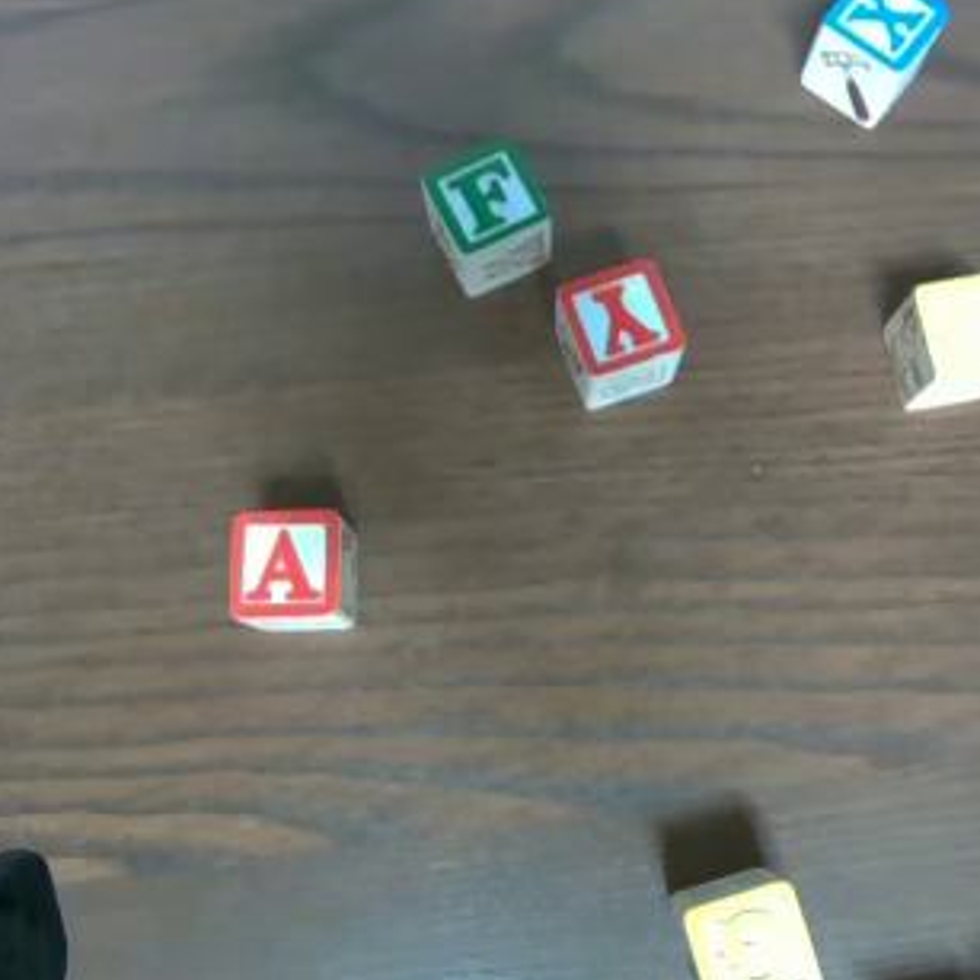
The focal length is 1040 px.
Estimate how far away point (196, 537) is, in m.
0.318
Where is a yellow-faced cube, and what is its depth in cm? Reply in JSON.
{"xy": [748, 949], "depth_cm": 26.8}
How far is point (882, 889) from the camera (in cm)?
30.1
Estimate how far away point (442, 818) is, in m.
0.303
